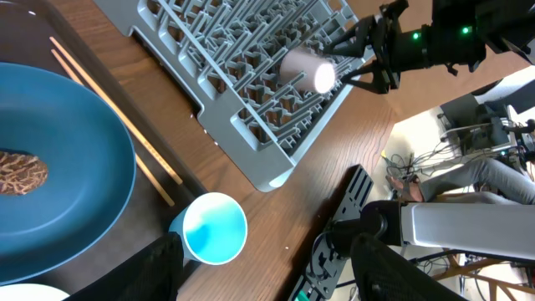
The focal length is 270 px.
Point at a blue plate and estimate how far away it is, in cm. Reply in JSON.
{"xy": [60, 124], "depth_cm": 30.5}
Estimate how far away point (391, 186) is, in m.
2.389
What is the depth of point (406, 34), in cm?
38.7
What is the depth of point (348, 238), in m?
0.455
